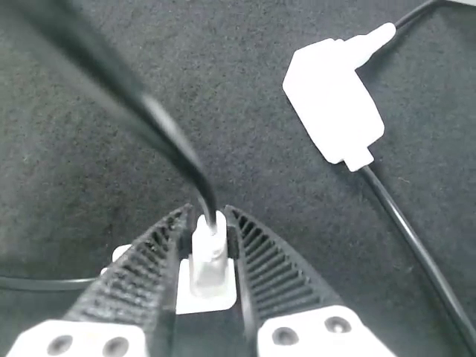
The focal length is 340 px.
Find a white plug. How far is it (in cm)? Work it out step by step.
Position in the image: (331, 100)
Endpoints: (327, 160), (341, 40)
Size in the image = sqrt((341 - 327)**2 + (160 - 40)**2) = 121 px
Real size ~ 5.2 cm
Depth = focal length * real size / size in the image = 340 * 5.2 / 121 = 14.6 cm
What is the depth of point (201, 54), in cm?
18.0
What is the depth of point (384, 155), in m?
0.157
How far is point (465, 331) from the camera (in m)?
0.134
